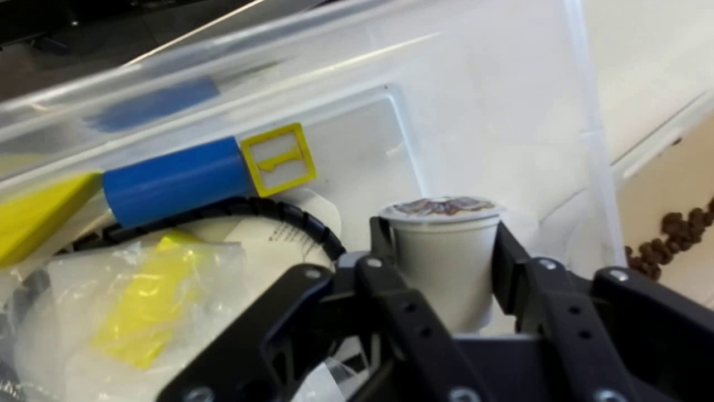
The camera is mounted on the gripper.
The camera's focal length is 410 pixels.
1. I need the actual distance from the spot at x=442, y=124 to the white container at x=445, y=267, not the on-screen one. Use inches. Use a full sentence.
The estimated distance from the white container at x=445, y=267 to the spot at x=442, y=124 is 5.5 inches.
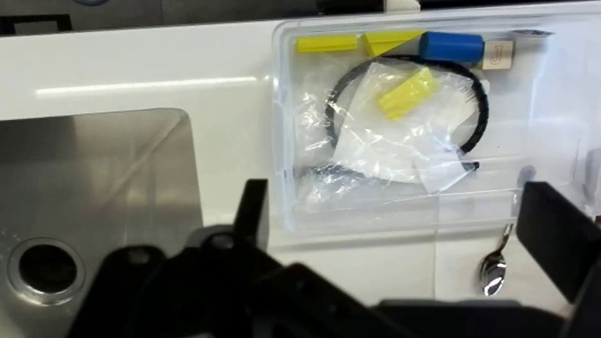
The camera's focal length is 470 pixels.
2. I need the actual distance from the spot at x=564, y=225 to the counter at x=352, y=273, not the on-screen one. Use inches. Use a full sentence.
The estimated distance from the counter at x=352, y=273 to the spot at x=564, y=225 is 18.9 inches.
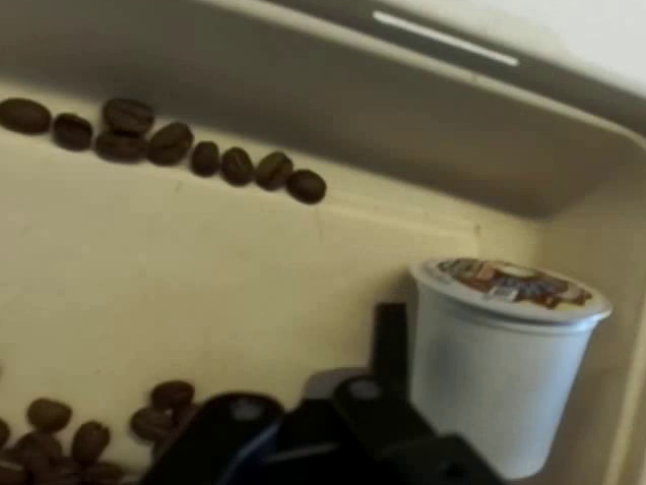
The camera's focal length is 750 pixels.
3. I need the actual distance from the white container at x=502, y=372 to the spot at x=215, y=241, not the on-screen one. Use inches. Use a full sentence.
The estimated distance from the spot at x=215, y=241 to the white container at x=502, y=372 is 3.1 inches.
